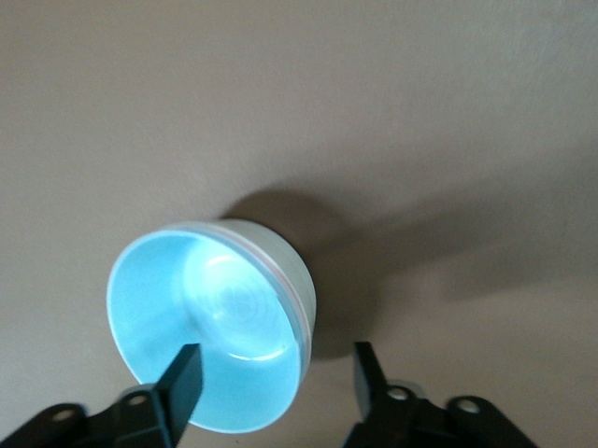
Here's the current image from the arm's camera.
[request] Which is nearer in depth, the white bowl at (280, 256) or the surface at (87, 196)?
[reply] The white bowl at (280, 256)
[request] Which is nearer in depth, the surface at (15, 274) or the surface at (16, 102)?
[reply] The surface at (16, 102)
[request] Which is nearer in depth, the surface at (462, 352) or the surface at (385, 425)?
[reply] The surface at (385, 425)
[request] Which is nearer in depth, the surface at (514, 94) or the surface at (17, 200)?
[reply] The surface at (514, 94)
[request] What's the distance between the surface at (462, 352) and the white bowl at (280, 256), in centimetres?
[reply] 12.0 centimeters
